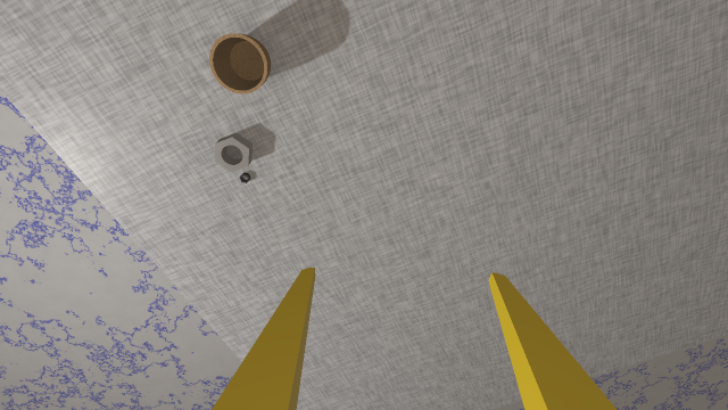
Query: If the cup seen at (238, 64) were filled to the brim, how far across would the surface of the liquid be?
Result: 4.0 centimeters
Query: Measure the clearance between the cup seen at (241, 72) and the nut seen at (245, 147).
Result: 4.9 centimeters
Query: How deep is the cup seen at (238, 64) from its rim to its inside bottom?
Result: 3.7 centimeters
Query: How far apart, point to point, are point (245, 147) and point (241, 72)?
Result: 6.9 centimeters
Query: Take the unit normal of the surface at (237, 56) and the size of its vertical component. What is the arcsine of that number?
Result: 89°
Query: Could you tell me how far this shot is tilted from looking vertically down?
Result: 27°
